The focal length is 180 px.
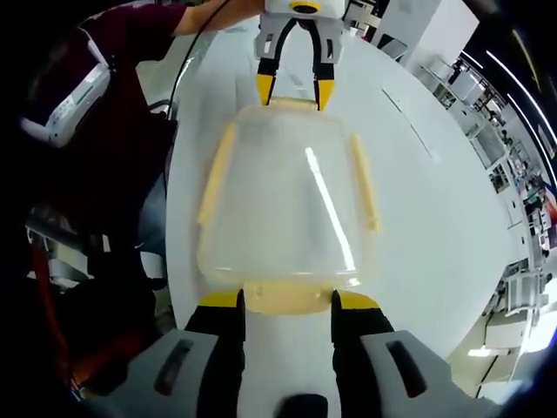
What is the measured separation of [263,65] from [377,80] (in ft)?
1.94

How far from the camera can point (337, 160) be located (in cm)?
26.6

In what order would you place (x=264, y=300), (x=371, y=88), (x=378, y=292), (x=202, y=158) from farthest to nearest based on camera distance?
(x=371, y=88) → (x=202, y=158) → (x=378, y=292) → (x=264, y=300)

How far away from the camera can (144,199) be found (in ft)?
1.09

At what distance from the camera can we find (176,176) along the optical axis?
0.24 m

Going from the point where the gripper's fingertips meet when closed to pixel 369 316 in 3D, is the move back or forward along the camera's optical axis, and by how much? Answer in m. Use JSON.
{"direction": "back", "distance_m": 0.056}

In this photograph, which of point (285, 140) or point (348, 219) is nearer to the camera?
point (348, 219)

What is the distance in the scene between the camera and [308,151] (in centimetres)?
25.8

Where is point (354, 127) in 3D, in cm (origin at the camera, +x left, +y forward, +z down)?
(-13.6, 33.9, -17.4)

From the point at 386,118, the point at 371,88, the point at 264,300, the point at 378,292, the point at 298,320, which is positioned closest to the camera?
the point at 264,300

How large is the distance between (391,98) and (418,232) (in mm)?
459

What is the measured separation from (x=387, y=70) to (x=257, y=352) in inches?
43.60

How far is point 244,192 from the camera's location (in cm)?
22.4

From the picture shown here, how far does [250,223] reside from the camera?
0.21 metres

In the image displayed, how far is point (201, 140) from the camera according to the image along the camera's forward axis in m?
0.27

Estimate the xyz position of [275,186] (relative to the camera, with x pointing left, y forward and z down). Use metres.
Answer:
(0.018, 0.231, -0.031)

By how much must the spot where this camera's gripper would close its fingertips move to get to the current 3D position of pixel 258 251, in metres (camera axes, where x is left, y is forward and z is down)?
(0.046, 0.070, -0.011)

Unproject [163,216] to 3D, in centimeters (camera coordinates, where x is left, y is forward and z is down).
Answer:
(30.1, 36.3, 1.2)

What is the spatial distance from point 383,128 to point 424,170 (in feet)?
0.45

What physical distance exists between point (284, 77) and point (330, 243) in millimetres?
426

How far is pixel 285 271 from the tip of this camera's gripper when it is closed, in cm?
6.8

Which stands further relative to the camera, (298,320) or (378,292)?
(378,292)

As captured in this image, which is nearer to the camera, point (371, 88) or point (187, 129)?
point (187, 129)

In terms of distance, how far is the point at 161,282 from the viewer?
0.965ft

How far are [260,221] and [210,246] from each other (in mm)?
66

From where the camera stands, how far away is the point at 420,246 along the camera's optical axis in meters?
0.26

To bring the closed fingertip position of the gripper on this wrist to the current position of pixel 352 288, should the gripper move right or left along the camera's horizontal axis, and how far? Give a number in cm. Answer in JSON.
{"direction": "right", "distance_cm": 7.1}
